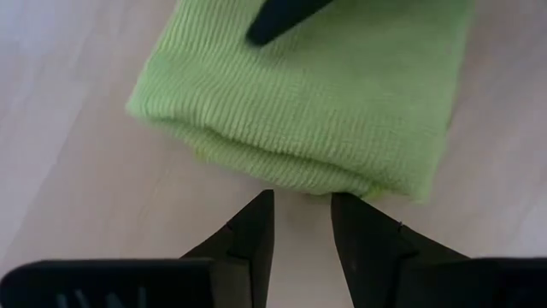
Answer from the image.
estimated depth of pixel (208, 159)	109mm
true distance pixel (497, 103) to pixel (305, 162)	86mm
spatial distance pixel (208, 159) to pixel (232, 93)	28mm
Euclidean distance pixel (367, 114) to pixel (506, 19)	76mm
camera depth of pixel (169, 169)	120mm
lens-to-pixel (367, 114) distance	103mm
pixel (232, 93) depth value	99mm
